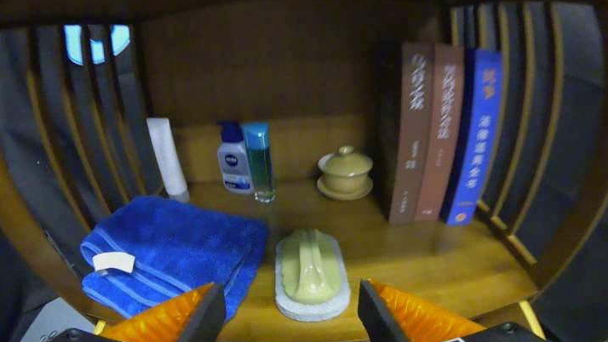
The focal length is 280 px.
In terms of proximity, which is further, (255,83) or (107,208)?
(255,83)

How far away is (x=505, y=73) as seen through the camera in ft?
0.86

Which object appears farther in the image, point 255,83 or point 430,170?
point 255,83

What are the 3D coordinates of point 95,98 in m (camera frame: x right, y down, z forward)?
(-0.265, -0.110, 0.273)

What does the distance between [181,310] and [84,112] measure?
1.023 ft

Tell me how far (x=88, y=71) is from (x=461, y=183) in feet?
1.64

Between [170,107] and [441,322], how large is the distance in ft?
1.58

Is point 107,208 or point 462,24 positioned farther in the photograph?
point 462,24

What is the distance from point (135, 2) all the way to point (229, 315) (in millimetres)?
433

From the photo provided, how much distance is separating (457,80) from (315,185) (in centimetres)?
30.1

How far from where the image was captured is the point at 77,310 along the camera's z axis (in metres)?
0.19

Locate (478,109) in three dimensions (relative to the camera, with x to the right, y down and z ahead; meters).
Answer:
(0.198, -0.081, 0.264)

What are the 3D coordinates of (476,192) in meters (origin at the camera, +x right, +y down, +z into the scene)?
(0.229, 0.031, 0.319)

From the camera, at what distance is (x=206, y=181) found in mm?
504

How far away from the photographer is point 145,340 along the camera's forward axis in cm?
7.2

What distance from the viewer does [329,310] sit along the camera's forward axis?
0.23 m

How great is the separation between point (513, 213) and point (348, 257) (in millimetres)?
225

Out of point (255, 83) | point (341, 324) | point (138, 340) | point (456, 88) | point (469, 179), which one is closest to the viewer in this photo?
point (138, 340)

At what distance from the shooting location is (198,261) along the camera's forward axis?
0.24 meters

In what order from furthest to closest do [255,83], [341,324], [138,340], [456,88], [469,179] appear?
1. [255,83]
2. [469,179]
3. [456,88]
4. [341,324]
5. [138,340]

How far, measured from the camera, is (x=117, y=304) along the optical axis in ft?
0.66

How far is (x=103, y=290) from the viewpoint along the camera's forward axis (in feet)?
0.68

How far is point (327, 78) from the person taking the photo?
416 millimetres
